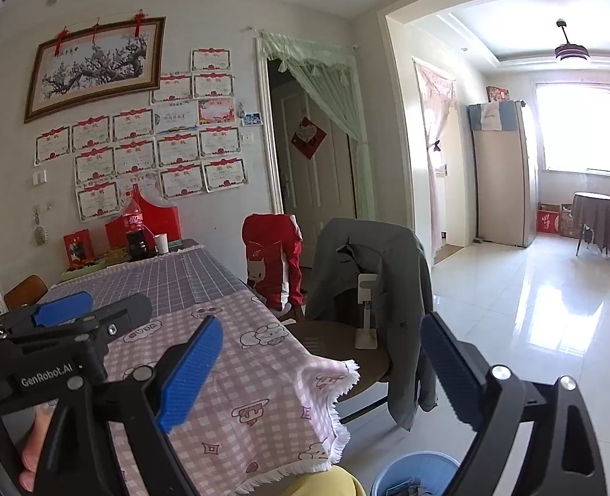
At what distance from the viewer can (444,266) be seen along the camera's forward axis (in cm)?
239.6

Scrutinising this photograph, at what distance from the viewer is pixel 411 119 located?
1910 mm

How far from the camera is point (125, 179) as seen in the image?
4.169 feet

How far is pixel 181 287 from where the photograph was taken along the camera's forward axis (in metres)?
0.69

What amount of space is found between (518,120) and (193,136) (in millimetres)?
3362

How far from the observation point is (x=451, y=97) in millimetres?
2327

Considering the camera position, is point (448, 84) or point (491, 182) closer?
point (448, 84)

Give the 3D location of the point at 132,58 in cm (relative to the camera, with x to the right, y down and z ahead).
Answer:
(-109.8, -116.0, 108.7)

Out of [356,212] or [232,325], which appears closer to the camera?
[232,325]

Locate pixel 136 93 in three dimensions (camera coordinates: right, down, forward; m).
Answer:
(-1.042, -0.929, 1.191)

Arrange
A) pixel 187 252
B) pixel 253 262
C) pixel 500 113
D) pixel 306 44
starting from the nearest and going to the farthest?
1. pixel 187 252
2. pixel 253 262
3. pixel 306 44
4. pixel 500 113

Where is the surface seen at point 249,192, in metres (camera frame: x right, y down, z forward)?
(-0.367, -0.365, 1.714)

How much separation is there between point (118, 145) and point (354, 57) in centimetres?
205.1

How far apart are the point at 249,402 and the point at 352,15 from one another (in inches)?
114.06

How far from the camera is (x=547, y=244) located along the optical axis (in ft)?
7.79

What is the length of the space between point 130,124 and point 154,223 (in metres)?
0.66

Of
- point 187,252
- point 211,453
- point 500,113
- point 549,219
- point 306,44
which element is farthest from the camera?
point 549,219

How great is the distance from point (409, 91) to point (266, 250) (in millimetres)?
1817

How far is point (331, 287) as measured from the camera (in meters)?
1.02

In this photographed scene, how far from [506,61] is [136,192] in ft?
16.17

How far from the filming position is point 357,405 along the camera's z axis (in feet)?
3.34

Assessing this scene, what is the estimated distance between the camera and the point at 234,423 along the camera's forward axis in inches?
11.03

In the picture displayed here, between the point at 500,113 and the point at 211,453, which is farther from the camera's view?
the point at 500,113
